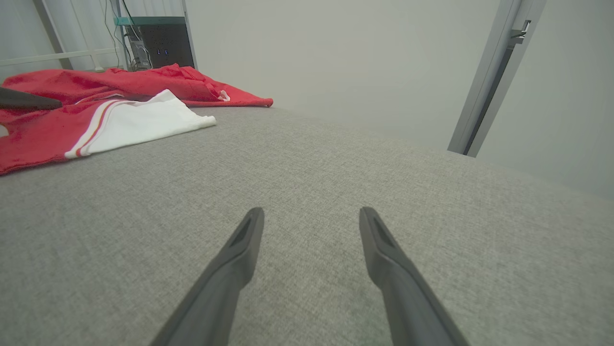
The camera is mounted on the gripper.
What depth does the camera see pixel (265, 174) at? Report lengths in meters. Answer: approximately 0.183 meters
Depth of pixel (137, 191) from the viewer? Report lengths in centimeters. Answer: approximately 16.3 centimeters
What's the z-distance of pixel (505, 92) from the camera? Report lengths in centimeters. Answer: approximately 42.3 centimeters
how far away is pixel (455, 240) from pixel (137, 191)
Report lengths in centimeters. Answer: approximately 20.6 centimeters
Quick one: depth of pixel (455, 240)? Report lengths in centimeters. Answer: approximately 13.1 centimeters
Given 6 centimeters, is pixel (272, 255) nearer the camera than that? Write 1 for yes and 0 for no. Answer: 0
